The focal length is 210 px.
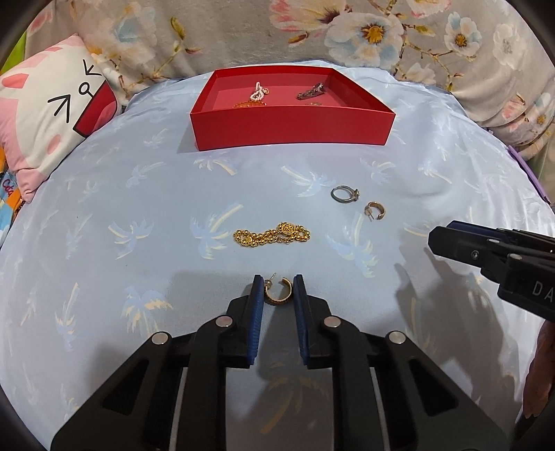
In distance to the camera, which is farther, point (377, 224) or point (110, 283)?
point (377, 224)

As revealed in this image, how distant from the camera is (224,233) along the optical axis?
0.155 metres

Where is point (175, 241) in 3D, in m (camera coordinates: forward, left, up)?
(0.148, 0.077, -0.013)

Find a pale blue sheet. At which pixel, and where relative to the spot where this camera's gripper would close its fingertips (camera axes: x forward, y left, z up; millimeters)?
(138, 215), offset (34, 126, 43)

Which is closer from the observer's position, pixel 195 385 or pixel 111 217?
pixel 195 385

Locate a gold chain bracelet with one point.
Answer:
(271, 234)

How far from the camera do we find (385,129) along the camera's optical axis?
0.745ft

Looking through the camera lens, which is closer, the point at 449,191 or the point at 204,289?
the point at 204,289

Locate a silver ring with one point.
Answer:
(344, 194)

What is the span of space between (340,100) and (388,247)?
0.318 metres

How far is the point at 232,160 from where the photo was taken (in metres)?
0.213

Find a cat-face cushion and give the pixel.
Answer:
(52, 115)

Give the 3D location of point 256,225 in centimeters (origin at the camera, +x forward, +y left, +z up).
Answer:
(16.0, 1.6, 0.0)

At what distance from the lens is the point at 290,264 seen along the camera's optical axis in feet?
0.459

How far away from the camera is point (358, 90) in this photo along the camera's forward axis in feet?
0.908

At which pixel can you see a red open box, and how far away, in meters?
(293, 126), 0.217 meters

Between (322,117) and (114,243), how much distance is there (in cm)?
24.2

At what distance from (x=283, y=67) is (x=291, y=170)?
29.5 cm

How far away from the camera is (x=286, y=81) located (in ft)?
1.204

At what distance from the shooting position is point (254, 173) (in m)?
0.199

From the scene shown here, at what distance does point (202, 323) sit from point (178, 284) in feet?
0.104

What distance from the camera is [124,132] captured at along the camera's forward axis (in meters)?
0.281
